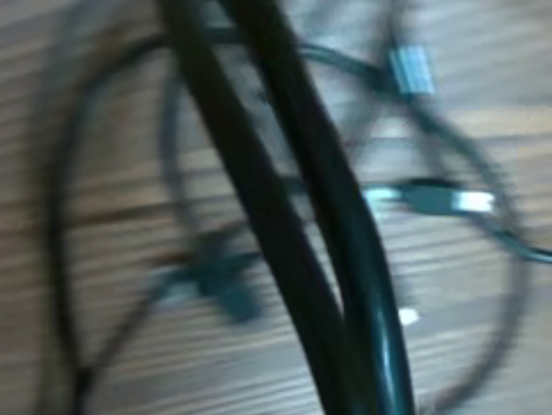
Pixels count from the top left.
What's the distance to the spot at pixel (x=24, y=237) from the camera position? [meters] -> 0.26 m
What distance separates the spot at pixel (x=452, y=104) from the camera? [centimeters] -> 26 cm
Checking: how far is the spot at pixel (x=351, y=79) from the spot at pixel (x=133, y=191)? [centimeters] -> 8 cm
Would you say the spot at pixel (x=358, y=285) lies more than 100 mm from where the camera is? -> nope
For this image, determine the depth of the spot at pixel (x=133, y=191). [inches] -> 10 in
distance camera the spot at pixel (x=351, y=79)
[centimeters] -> 26 cm
